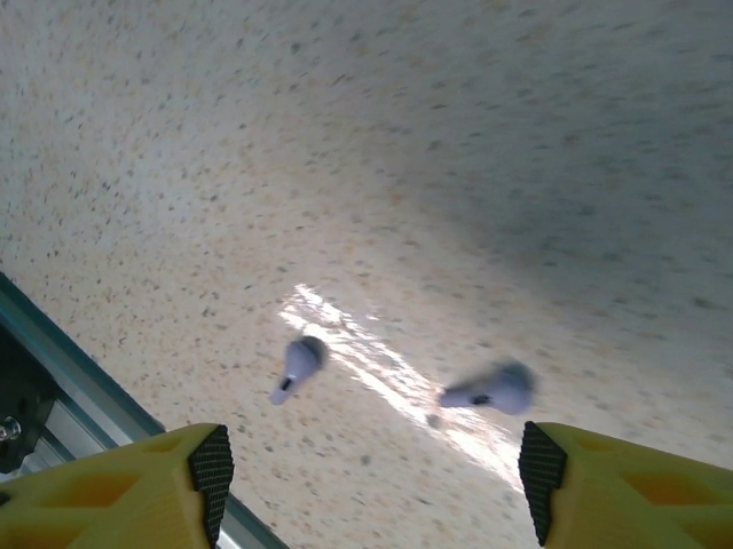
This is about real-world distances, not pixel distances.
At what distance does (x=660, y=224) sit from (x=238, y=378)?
0.181 m

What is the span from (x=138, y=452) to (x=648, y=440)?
0.158 metres

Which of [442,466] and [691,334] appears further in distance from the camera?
[442,466]

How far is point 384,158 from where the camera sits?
176 mm

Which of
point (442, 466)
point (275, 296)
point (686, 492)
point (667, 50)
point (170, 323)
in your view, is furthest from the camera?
point (170, 323)

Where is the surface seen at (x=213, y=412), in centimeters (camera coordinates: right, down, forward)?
(-7.5, 6.5, 21.7)

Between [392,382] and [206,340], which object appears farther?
[206,340]

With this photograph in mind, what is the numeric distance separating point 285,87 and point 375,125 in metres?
0.044

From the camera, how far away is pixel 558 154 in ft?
0.505

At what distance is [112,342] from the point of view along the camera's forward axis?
236 mm

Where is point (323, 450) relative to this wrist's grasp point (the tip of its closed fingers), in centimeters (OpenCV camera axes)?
(-2.1, 4.1, 10.4)

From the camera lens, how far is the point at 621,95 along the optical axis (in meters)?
0.146

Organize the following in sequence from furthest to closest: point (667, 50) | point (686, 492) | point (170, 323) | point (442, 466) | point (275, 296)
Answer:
1. point (170, 323)
2. point (275, 296)
3. point (442, 466)
4. point (667, 50)
5. point (686, 492)

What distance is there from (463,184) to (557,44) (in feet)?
0.183

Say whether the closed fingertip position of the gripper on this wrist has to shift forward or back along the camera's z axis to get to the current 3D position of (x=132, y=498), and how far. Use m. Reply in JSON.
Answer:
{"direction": "back", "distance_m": 0.031}

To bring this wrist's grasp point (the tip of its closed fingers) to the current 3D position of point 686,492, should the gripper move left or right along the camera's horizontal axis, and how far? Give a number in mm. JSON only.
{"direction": "right", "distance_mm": 46}

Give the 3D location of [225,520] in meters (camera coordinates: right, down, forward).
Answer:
(-0.070, 0.119, 0.219)

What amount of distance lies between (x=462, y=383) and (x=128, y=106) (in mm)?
203

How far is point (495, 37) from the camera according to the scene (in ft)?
0.517

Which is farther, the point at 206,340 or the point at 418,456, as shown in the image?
the point at 206,340

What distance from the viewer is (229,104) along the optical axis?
0.198m

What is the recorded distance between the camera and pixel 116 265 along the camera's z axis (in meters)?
0.231

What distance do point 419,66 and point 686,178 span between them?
9.9 centimetres

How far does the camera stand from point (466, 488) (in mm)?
176

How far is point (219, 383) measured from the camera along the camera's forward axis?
0.702 feet

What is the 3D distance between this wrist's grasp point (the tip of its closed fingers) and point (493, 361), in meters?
0.088

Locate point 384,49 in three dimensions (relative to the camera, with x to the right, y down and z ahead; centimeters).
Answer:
(0.6, -8.8, 17.2)
